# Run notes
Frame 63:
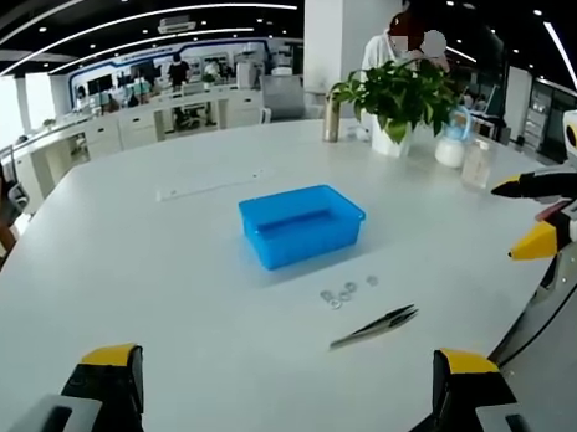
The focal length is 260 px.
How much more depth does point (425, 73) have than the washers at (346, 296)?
About 29.0 cm.

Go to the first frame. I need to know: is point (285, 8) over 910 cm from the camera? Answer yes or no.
No.

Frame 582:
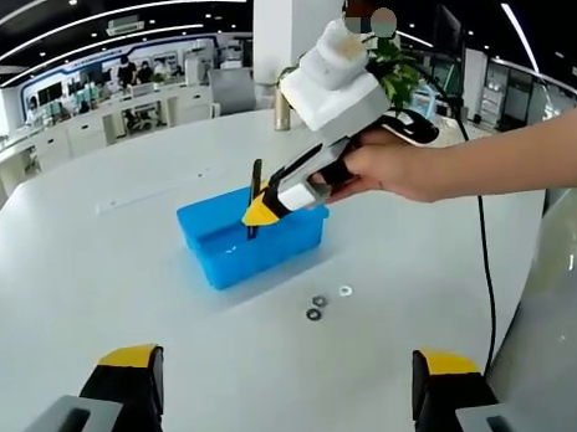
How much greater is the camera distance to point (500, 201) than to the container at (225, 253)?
About 21.3 cm.

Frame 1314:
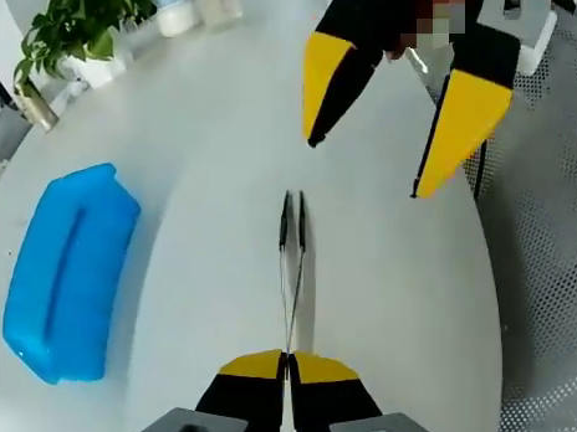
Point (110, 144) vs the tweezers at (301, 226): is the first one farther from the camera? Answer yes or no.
Yes.

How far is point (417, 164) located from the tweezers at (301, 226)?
About 9.8 cm.

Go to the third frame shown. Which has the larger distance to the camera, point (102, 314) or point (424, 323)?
Point (102, 314).

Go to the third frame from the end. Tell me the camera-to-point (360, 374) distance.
About 22.7 cm.

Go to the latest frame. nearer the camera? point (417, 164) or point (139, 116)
Point (417, 164).

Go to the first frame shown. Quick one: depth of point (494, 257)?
About 36.5 cm.

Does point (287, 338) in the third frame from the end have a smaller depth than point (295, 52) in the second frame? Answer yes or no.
Yes.

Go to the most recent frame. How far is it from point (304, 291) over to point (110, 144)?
About 31.6 cm.

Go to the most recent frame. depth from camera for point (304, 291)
About 14.6 cm.

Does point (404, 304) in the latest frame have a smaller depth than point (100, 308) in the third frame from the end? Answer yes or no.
Yes.

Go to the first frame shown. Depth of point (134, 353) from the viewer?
About 8.2 cm.

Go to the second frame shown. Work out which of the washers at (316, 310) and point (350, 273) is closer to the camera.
The washers at (316, 310).

